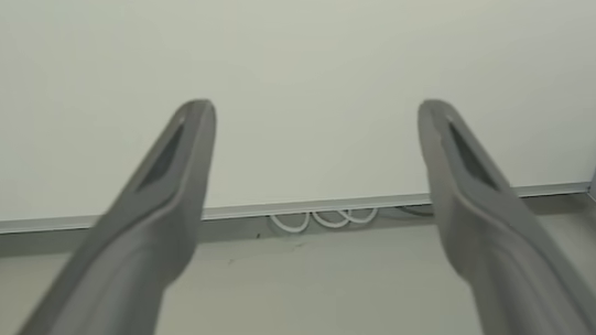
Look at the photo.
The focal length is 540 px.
<question>Depth reading at the surface at (326, 157)?</question>
<answer>77.3 cm</answer>
<question>What's farther from the viewpoint: the surface at (271, 7) or the surface at (445, 299)?</question>
<answer>the surface at (445, 299)</answer>
<question>How far does the surface at (256, 306) lie from the point of view of this shot?</question>
<answer>76.3 cm</answer>
<question>Determine whether the surface at (132, 95) or the surface at (218, 287) is closer to the camera.</question>
<answer>the surface at (132, 95)</answer>
<question>is the camera less than 140 cm away from the surface at (282, 99)</question>
<answer>yes</answer>
